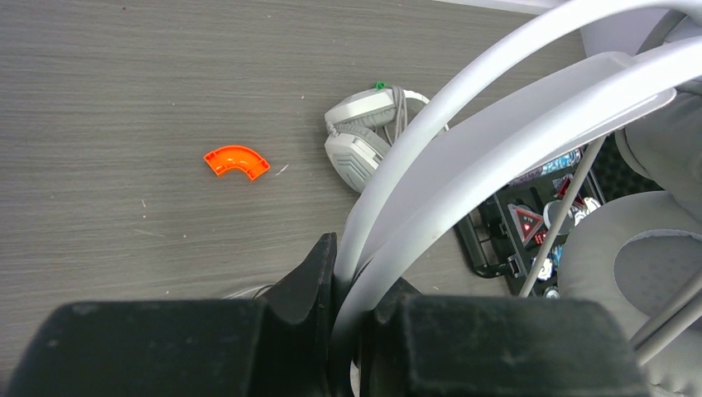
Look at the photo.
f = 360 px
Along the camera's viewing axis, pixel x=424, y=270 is 56.1 cm out.
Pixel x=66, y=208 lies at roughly 43.6 cm from the camera.
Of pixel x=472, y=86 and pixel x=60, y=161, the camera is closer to pixel x=472, y=86.
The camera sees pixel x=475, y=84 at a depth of 7.9 cm.
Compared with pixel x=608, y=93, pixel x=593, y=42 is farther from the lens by 72.5 cm.
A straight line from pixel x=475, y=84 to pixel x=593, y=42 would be 93.6 cm long.
